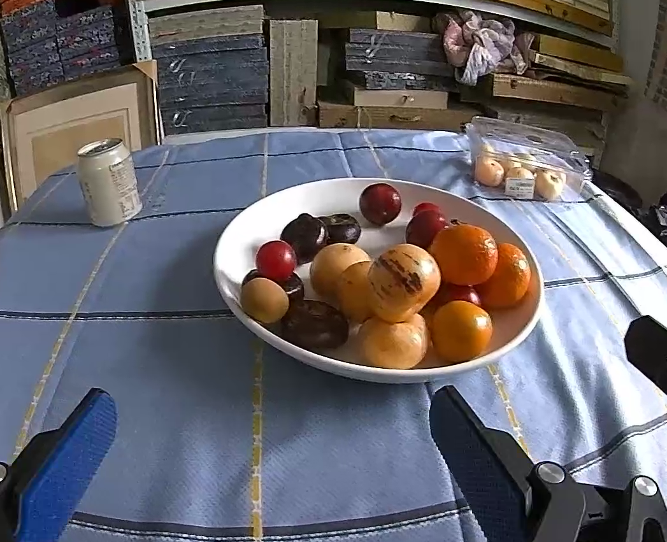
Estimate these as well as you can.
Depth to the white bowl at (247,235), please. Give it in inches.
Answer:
Approximately 12.7 inches
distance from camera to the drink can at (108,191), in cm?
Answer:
Approximately 35.6 centimeters
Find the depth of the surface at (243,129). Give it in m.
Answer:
Approximately 1.300 meters
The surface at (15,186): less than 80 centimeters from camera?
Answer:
No
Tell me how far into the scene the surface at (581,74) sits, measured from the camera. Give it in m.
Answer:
Approximately 1.133 meters
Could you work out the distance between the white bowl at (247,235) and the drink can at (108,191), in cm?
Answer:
Approximately 17.3 centimeters
